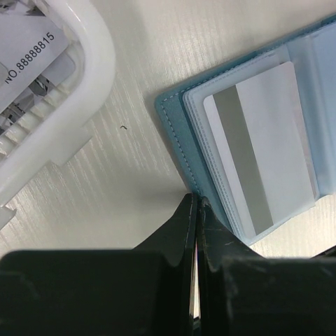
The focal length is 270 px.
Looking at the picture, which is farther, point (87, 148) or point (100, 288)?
point (87, 148)

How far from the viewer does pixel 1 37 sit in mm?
105

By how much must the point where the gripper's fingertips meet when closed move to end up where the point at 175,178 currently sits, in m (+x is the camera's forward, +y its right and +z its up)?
(-0.003, -0.011, 0.014)

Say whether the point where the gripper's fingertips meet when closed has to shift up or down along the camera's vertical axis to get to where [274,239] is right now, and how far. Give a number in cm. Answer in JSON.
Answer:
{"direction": "down", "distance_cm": 2.8}

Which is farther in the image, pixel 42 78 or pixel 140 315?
pixel 42 78

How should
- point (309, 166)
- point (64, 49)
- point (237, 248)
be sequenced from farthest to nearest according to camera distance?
point (309, 166) > point (64, 49) > point (237, 248)

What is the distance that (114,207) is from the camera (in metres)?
0.142

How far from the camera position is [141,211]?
0.146 meters

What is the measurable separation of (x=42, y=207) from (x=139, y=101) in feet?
0.221

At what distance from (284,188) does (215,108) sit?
6.6cm

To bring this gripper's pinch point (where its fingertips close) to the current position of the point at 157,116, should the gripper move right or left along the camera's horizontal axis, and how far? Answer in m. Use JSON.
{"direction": "left", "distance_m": 0.020}

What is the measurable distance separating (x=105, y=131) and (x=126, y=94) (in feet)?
0.065

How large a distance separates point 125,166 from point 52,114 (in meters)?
0.053

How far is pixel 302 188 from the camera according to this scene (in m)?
0.159

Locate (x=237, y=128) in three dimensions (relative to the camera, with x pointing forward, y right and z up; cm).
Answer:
(13.7, 3.5, 2.0)

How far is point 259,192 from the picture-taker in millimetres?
151

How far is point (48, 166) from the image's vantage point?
0.129 meters

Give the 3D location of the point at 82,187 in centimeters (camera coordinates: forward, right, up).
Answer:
(13.5, -4.1, -1.0)

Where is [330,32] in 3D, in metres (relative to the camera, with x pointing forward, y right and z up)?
(0.136, 0.085, 0.072)

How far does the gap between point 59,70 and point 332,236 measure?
0.661 feet

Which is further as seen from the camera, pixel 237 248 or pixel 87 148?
pixel 87 148

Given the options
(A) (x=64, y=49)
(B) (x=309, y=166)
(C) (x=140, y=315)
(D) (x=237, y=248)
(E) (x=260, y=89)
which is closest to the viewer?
(C) (x=140, y=315)

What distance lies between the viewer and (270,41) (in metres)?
0.137

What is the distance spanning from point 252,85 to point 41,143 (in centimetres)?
9.9

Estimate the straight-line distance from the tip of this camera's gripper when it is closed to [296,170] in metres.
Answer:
0.063

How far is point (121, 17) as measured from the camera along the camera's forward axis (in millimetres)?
119

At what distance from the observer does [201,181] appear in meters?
0.145
